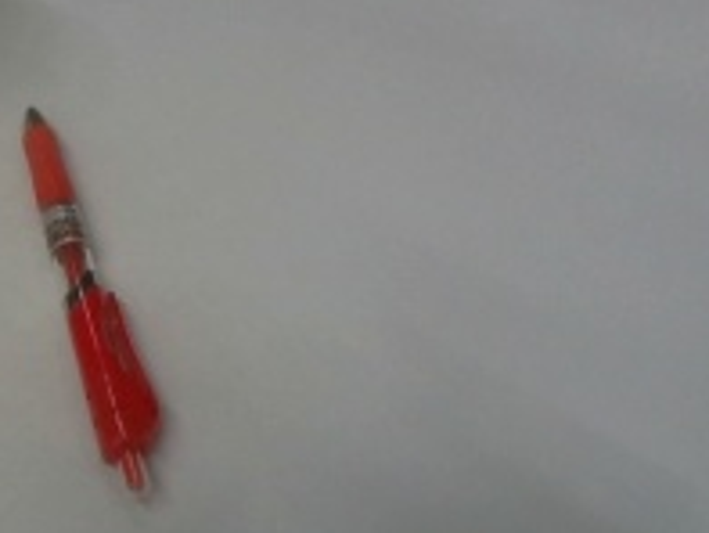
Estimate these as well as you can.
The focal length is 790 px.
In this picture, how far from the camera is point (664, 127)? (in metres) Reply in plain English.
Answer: Along the camera's viewing axis, point (664, 127) is 0.275 metres out.
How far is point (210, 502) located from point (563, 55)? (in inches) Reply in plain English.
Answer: The segment joining point (210, 502) and point (563, 55) has a length of 8.3 inches.
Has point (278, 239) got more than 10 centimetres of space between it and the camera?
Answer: Yep.
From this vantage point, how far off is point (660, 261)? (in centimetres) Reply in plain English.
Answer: Point (660, 261) sits 23.5 centimetres from the camera.
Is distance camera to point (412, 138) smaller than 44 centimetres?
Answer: Yep.
